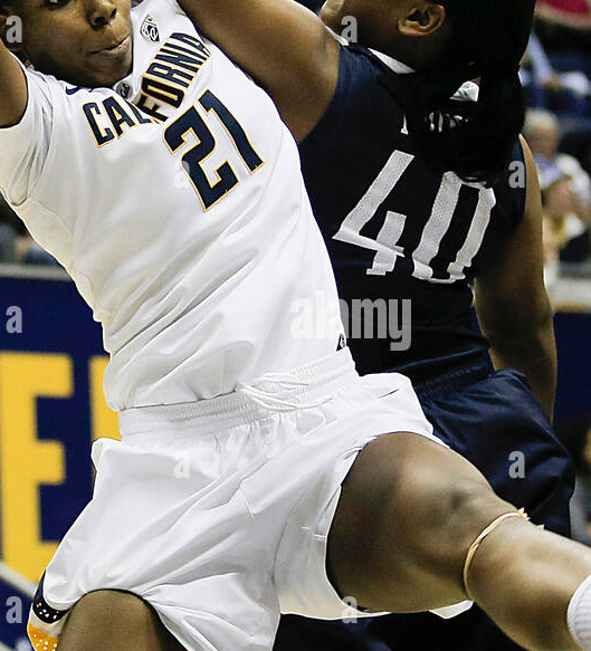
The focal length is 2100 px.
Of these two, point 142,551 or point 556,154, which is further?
point 556,154

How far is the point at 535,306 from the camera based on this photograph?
4.42m

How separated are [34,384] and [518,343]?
4298 millimetres

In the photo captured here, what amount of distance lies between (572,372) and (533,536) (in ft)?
21.2

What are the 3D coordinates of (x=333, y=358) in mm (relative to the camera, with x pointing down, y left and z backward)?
(58, -66, -3622)

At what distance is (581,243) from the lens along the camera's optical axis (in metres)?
10.4

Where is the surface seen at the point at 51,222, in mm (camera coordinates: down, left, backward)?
(-176, 417, -3613)

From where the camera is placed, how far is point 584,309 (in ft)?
31.4

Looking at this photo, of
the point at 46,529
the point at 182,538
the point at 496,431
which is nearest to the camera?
the point at 182,538

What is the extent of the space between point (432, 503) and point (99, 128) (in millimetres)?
856

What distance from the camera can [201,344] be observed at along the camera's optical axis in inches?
139

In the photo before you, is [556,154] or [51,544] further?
[556,154]

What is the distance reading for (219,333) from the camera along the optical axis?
352 centimetres

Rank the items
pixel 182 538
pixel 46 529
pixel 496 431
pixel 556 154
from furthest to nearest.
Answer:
1. pixel 556 154
2. pixel 46 529
3. pixel 496 431
4. pixel 182 538

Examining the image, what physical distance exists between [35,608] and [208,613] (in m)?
0.39

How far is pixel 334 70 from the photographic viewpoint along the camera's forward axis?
3882 millimetres

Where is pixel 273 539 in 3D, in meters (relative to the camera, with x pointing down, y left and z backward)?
(0.36, 0.04, -3.48)

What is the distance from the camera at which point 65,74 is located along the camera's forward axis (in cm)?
370

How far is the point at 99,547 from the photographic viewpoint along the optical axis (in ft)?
11.4

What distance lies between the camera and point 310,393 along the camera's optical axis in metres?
3.56

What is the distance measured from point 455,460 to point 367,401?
25 centimetres

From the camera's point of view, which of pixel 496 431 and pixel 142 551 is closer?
pixel 142 551

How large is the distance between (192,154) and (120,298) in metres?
0.28
